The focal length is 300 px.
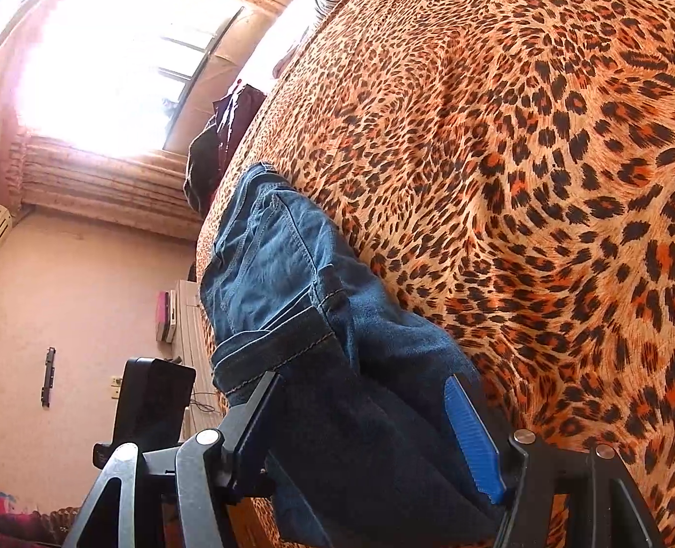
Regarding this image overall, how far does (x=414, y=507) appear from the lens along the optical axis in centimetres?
10.9

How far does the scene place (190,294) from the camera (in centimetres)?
190.6

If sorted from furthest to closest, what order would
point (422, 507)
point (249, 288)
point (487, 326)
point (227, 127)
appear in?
point (227, 127) → point (249, 288) → point (487, 326) → point (422, 507)

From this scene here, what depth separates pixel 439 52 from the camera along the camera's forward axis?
8.20 inches

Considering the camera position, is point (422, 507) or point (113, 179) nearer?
point (422, 507)

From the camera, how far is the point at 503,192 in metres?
0.15

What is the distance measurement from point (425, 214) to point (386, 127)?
0.10 metres

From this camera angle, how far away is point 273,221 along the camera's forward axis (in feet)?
0.97

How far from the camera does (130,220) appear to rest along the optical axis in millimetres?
2230

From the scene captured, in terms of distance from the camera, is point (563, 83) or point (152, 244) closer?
point (563, 83)

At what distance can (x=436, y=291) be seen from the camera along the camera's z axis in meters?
0.18

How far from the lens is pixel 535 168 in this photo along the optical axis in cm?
13.6

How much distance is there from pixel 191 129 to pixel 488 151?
2.92 m

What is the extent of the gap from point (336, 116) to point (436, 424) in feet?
1.04

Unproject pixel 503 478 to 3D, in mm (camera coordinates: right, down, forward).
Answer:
(43, 53, 56)

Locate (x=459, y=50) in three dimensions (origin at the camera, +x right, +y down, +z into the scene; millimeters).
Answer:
(98, -195, 190)

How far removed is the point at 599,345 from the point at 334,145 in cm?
29.1
